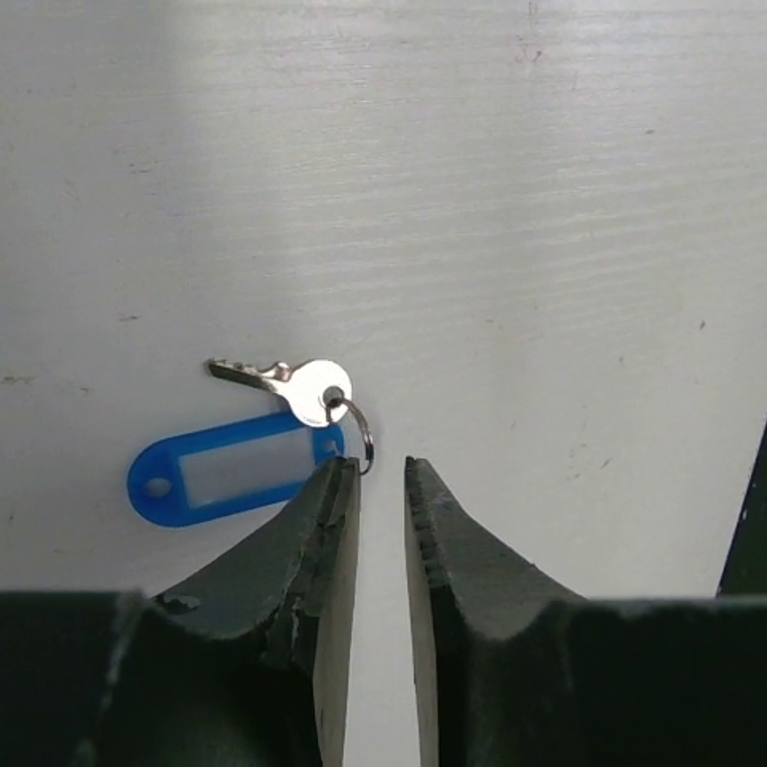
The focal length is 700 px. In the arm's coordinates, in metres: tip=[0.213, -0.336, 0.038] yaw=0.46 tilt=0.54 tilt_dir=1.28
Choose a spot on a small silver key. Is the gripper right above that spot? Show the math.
Small silver key: pixel (301, 384)
Going straight down, the gripper lands at: (349, 428)
Error right in the image ≈ -0.012 m
Error up in the image ≈ 0.015 m
Image right, in the arm's axes = (cos(yaw), sin(yaw)) = (cos(0.46), sin(0.46)) = (0.896, 0.444)
Image up, in the arm's axes = (-sin(yaw), cos(yaw)) = (-0.444, 0.896)
Move = error right · image right + error up · image up = -0.012 · (0.896, 0.444) + 0.015 · (-0.444, 0.896) = (-0.017, 0.008) m
New position = tip + move = (0.213, -0.336) + (-0.017, 0.008) = (0.196, -0.328) m
Length of the move = √((-0.017)² + 0.008²) = 0.019 m
Lined up (within 0.02 m)? 0.019 < 0.02, so yes
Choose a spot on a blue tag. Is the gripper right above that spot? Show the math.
Blue tag: pixel (216, 472)
Going straight down, the gripper lands at: (349, 428)
Error right in the image ≈ -0.032 m
Error up in the image ≈ -0.004 m
Image right, in the arm's axes = (cos(yaw), sin(yaw)) = (cos(0.46), sin(0.46)) = (0.896, 0.444)
Image up, in the arm's axes = (-sin(yaw), cos(yaw)) = (-0.444, 0.896)
Move = error right · image right + error up · image up = -0.032 · (0.896, 0.444) + (-0.004) · (-0.444, 0.896) = (-0.027, -0.018) m
New position = tip + move = (0.213, -0.336) + (-0.027, -0.018) = (0.186, -0.354) m
Length of the move = √((-0.027)² + (-0.018)²) = 0.032 m
Lined up (within 0.02 m)? 0.032 ≥ 0.02, so no
